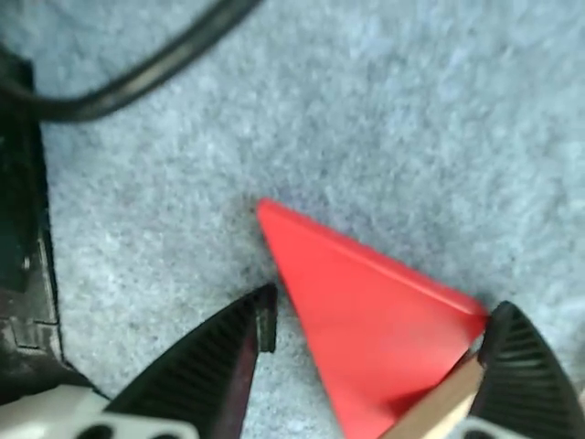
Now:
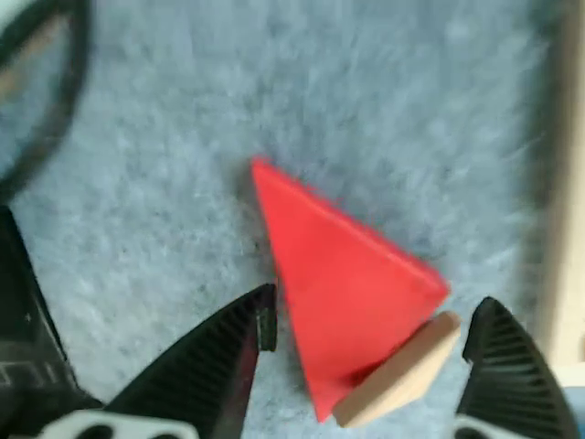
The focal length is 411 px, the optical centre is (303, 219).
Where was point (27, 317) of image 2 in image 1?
[26, 263]
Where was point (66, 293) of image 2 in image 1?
[82, 244]
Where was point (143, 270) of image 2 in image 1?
[183, 236]
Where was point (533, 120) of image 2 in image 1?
out of view
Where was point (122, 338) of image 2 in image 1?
[134, 310]
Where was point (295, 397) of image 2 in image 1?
[309, 410]
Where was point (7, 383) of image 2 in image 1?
out of view
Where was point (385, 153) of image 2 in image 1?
[498, 164]
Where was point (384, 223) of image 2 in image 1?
[470, 242]
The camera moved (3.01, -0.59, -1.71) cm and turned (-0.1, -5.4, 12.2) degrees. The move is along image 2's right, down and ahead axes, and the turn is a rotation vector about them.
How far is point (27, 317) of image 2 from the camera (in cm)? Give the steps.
In image 1: (26, 263)
Lens distortion: small
Corrected for the turn = (26, 263) rotated by (0.1, 5.4, -12.2) degrees = (93, 310)
Shift in x = 93 - 27 = 66 px
Pixels from centre = 93 - 303 = -210 px
Depth = (focal length · move right - pixels from centre · move ahead) / shift = (411 · 3.01 - (-210) · (-1.71)) / 66 = (1237.11 - 359.1) / 66 = 878.01 / 66 = 13.3 cm
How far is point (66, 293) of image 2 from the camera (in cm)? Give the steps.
In image 1: (82, 244)
Lens distortion: small
Corrected for the turn = (82, 244) rotated by (0.1, 5.4, -12.2) degrees = (139, 282)
Shift in x = 139 - 66 = 73 px
Pixels from centre = 139 - 303 = -164 px
Depth = (focal length · move right - pixels from centre · move ahead) / shift = (411 · 3.01 - (-164) · (-1.71)) / 73 = (1237.11 - 280.44) / 73 = 956.67 / 73 = 13.1 cm
